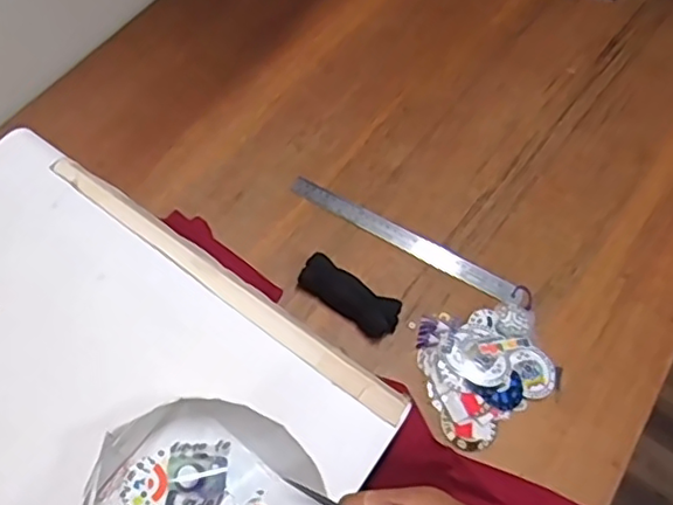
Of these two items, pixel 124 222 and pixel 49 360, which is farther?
pixel 124 222

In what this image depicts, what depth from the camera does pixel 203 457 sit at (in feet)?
1.797

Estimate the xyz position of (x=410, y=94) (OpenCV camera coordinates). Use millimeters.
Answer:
(112, -240, 1012)

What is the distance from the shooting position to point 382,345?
0.809 meters

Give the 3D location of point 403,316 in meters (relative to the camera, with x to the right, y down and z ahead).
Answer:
(0.082, 0.078, 0.834)

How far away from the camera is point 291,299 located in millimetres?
824

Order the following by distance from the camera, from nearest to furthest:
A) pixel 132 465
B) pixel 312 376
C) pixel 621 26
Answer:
1. pixel 132 465
2. pixel 312 376
3. pixel 621 26

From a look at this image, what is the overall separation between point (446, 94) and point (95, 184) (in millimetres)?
558

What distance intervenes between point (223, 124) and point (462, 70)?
0.376 metres

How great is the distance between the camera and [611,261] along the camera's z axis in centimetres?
89.4

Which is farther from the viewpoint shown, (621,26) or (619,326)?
(621,26)

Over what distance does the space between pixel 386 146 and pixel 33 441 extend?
1.995 feet

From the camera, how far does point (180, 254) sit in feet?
2.121

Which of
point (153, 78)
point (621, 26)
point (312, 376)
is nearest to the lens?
point (312, 376)

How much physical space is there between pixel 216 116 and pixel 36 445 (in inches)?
21.00

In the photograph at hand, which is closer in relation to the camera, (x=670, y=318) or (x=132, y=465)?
(x=132, y=465)

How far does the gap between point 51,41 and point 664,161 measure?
3.047 ft

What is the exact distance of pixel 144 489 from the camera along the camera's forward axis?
21.14 inches

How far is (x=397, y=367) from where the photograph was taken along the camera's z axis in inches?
31.43

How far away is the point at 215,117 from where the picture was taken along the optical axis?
94.2cm

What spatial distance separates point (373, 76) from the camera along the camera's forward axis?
1.029 metres

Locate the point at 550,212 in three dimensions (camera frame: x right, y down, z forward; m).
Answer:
(0.288, -0.055, 0.915)

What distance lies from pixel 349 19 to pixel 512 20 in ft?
0.891
